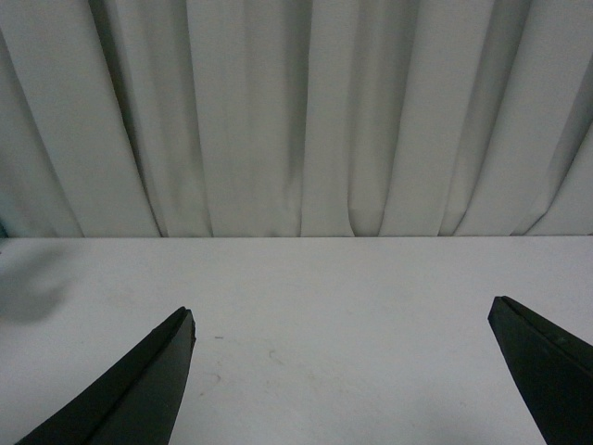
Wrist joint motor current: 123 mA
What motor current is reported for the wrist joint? The reported wrist joint motor current is 123 mA.
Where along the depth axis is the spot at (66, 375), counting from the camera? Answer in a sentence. From the lens, the spot at (66, 375) is about 0.395 meters away.
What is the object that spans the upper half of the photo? A pale grey curtain.
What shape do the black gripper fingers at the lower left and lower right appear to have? Tapered, roughly triangular.
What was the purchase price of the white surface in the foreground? The photo cannot tell.
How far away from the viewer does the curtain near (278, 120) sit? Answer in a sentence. The z-distance from the camera to the curtain near (278, 120) is 0.486 meters.
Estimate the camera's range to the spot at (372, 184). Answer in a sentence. The spot at (372, 184) sits 0.548 meters from the camera.
